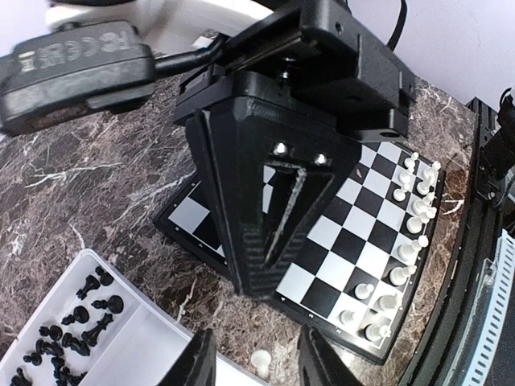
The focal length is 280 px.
Q: Sideways distance, fingertips to the white pawn at pixel (408, 251) (centimetres)? Answer in a sentence.
A: Compared with the fingertips, the white pawn at pixel (408, 251) sits off to the side by 16.7 centimetres to the right.
Q: In 3D, how far are the fingertips from the board at pixel (351, 245) (centimetres)? Answer in a sentence.
A: The straight-line distance between the gripper tips and the board at pixel (351, 245) is 20.8 centimetres.
Q: What advance is still needed to bring the fingertips level with the white pawn at pixel (408, 251) (centimetres)? Answer in a sentence.
A: Counting only the direction the gripper points, the white pawn at pixel (408, 251) is ahead of the jaw tips by 15.2 centimetres.
Q: How far left or right should I steer the arm to line up with the white tray at pixel (138, 347) (centimetres)? Answer in a sentence.
A: For the fingers to line up with the white tray at pixel (138, 347), the hand should shift 11.2 centimetres to the left.
Q: How should the TCP move vertically in its camera image, up or down, to point straight at the white tray at pixel (138, 347)? Answer in a sentence.
A: In the camera picture, the vertical way to aim at the white tray at pixel (138, 347) is down.
Q: What is the forward (approach-axis) distance from the jaw tips to the white tray at pixel (138, 347) (centimetres)? Answer in a sentence.
A: The along-axis distance from the fingertips to the white tray at pixel (138, 347) works out to 8.3 centimetres.
